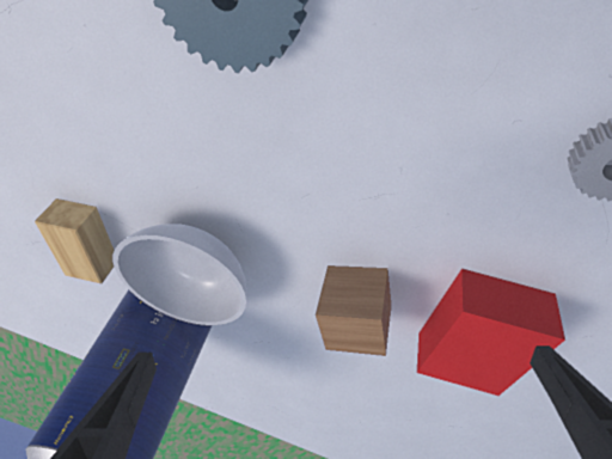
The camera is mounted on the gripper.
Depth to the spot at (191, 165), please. I'd say 22.3 centimeters.
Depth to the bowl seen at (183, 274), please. I'd say 28.5 centimeters.
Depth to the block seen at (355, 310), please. I'd say 22.7 centimeters.
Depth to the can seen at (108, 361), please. I'd say 25.6 centimeters.
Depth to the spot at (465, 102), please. I'd say 16.7 centimeters.
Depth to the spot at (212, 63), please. I'd say 18.0 centimeters.
